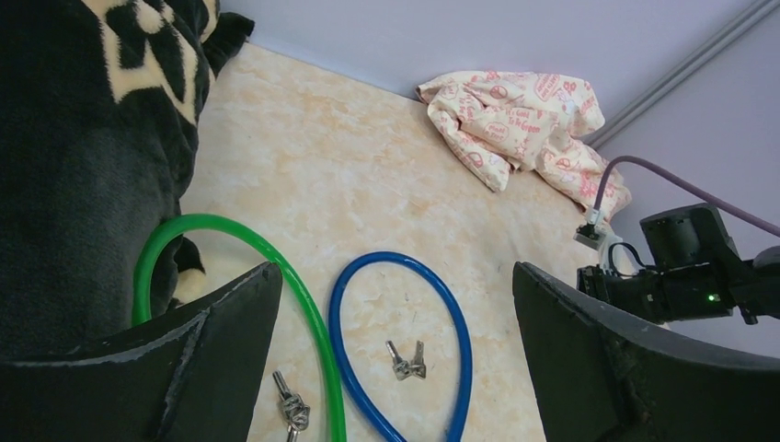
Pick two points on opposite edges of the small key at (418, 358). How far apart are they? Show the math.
True size ~ 3.7 cm
Endpoints: (418, 341), (418, 377)
Size in the image = 377 - 341 = 36 px
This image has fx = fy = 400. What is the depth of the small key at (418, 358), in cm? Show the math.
Depth = focal length * true size / size in the image = 400 * 3.7 / 36 = 41.1 cm
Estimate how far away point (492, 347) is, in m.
0.488
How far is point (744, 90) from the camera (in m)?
0.765
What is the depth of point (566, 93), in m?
0.760
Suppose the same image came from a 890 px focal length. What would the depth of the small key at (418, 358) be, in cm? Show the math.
Depth = focal length * true size / size in the image = 890 * 3.7 / 36 = 91.5 cm
